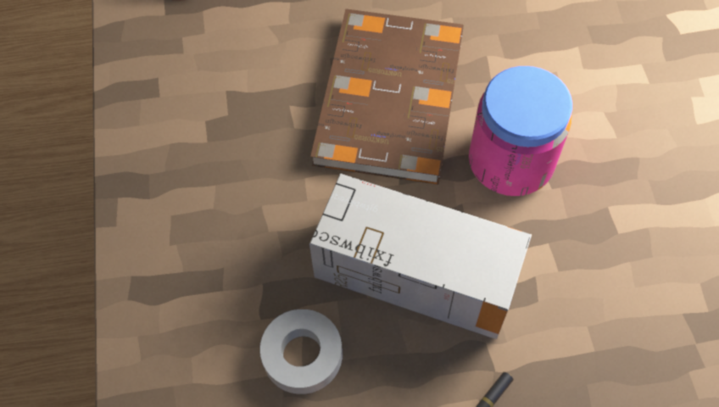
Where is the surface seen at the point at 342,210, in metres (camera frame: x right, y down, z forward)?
(-0.014, 0.006, 0.709)

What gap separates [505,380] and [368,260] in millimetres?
146

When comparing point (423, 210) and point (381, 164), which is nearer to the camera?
point (423, 210)

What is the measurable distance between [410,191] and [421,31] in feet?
0.55

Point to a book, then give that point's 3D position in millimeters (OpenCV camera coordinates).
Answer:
(389,97), at (28, -99, 821)

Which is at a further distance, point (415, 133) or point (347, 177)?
point (415, 133)

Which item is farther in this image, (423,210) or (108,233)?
(108,233)

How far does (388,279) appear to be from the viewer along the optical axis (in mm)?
701

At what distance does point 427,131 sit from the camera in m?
0.80

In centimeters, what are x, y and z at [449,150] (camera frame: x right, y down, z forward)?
(8.3, -4.9, 81.4)

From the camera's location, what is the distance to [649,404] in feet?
2.31

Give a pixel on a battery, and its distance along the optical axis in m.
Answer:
(496,390), 0.700 m

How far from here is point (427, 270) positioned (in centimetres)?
68.4

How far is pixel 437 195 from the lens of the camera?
2.600 ft

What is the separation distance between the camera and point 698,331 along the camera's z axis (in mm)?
731

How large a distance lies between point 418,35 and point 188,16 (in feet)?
0.77

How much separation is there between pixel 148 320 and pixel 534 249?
335 mm

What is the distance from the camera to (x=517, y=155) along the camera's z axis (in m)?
0.72

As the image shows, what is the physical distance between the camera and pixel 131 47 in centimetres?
87.3
